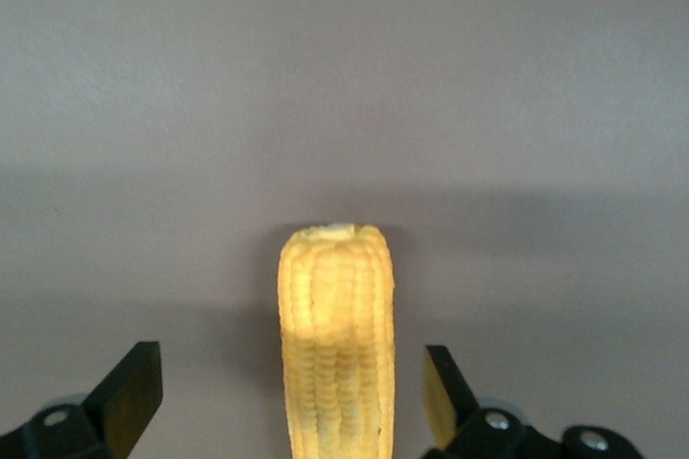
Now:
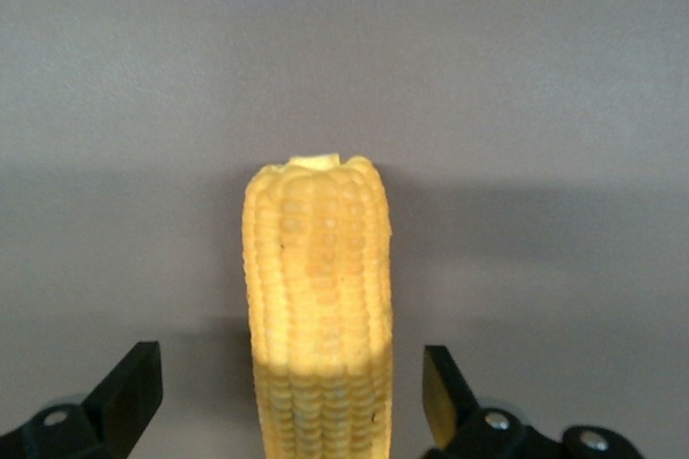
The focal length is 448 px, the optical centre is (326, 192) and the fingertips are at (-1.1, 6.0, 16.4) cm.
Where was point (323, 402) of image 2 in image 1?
[341, 419]
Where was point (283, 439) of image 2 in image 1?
[309, 446]
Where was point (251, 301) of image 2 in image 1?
[284, 339]
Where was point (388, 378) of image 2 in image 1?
[391, 400]
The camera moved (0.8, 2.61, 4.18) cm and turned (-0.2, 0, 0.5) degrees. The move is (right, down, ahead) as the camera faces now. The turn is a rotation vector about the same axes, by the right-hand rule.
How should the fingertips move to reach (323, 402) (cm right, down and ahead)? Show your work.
Same point in image 1: (341, 419)
Lens distortion: small
Without the rotation = (341, 419) rotated by (0.2, 0, -0.5) degrees = (343, 417)
Disparity in x = 343 − 323 = 20 px
Pixels from centre = 343 − 326 = 17 px
Depth = (focal length × move right − pixels from centre × move ahead) ÷ disparity = (448 × 0.8 − 17 × 4.18) ÷ 20 = (358.4 − 71.06) ÷ 20 = 287.34 ÷ 20 = 14.4 cm
Right of the camera = (x − centre x) × depth ÷ focal length = (323 − 326) × 14.4 ÷ 448 = -0.1 cm
Down from the camera = (y − centre y) × depth ÷ focal length = (402 − 192) × 14.4 ÷ 448 = 6.8 cm
From the fingertips = (right, down, depth) − fingertips = (-0.1, 6.8, 14.4) − (-1.1, 6.0, 16.4) = (1.0, 0.8, -2.0) cm
Would the fingertips close on that exact spot? yes
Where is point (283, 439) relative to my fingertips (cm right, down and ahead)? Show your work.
Same point in image 1: (309, 446)
Lens distortion: small
Without the rotation = (309, 446) rotated by (0.2, 0, -0.5) degrees = (311, 444)
Disparity in x = 311 − 283 = 28 px
Pixels from centre = 311 − 326 = -15 px
Depth = (focal length × move right − pixels from centre × move ahead) ÷ disparity = (448 × 0.8 − (-15) × 4.18) ÷ 28 = (358.4 − (-62.7)) ÷ 28 = 421.1 ÷ 28 = 15.0 cm
Right of the camera = (x − centre x) × depth ÷ focal length = (283 − 326) × 15.0 ÷ 448 = -1.4 cm
Down from the camera = (y − centre y) × depth ÷ focal length = (439 − 192) × 15.0 ÷ 448 = 8.3 cm
From the fingertips = (right, down, depth) − fingertips = (-1.4, 8.3, 15.0) − (-1.1, 6.0, 16.4) = (-0.3, 2.3, -1.4) cm
Would the fingertips close on that exact spot? no
